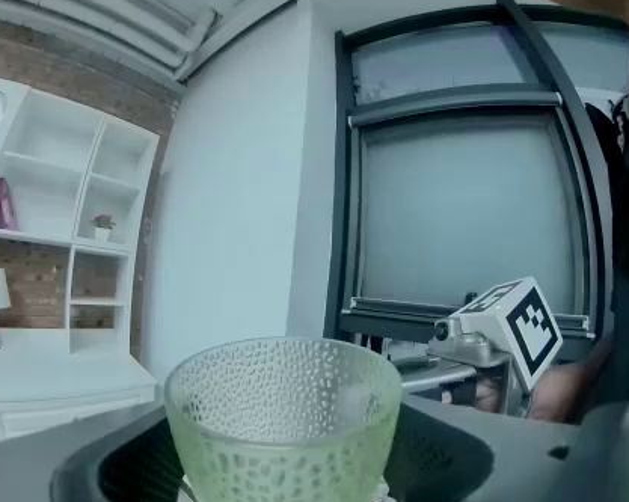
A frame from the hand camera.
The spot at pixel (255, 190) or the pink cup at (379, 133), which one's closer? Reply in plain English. This photo doesn't show any pink cup.
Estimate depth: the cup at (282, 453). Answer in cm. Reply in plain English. Seen from the camera, the cup at (282, 453) lies at a depth of 3.7 centimetres.
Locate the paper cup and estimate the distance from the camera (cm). This photo doesn't show any paper cup.
